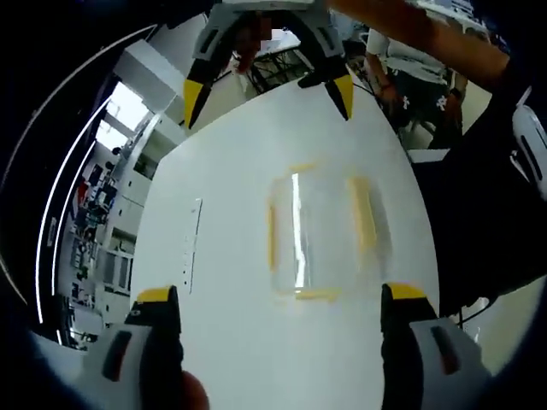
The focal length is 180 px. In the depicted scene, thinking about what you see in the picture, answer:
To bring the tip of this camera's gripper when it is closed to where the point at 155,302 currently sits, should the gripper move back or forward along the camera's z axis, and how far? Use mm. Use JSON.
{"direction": "back", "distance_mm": 55}

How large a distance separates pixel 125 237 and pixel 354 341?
8.580 feet

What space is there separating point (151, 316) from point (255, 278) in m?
0.310

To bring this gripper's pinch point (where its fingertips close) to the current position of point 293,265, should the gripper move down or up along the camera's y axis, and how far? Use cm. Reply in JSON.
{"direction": "down", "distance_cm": 6.5}

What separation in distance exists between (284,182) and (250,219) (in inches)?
4.54

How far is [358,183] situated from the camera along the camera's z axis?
320mm

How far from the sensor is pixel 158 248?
0.595 meters

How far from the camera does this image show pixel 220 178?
542 mm

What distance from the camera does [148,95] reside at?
9.012ft

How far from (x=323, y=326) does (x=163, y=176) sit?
3.252 feet

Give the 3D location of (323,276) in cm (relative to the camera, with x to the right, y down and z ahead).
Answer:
(7.9, 12.6, 29.1)

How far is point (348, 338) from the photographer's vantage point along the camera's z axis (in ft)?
0.728

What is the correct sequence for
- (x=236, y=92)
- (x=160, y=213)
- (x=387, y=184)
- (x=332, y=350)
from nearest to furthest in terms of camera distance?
(x=332, y=350), (x=387, y=184), (x=160, y=213), (x=236, y=92)

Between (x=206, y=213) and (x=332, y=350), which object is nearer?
(x=332, y=350)

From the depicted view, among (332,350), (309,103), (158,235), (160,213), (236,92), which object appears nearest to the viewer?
(332,350)

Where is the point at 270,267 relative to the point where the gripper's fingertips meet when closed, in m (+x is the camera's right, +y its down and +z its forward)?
(-0.013, 0.077, 0.221)

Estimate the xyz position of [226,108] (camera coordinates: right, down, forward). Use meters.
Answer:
(-0.857, -1.583, 2.587)

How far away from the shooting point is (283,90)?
58.8cm

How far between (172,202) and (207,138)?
0.317 m

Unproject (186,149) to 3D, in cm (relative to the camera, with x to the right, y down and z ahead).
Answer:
(-46.2, -27.4, 80.1)

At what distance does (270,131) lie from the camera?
51.4cm

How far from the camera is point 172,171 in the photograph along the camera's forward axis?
0.798 m

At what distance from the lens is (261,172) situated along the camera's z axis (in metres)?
0.462

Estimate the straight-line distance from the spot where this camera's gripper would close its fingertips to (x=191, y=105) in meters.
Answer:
0.165

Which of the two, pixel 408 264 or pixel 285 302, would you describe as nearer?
pixel 408 264

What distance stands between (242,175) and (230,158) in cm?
10.9
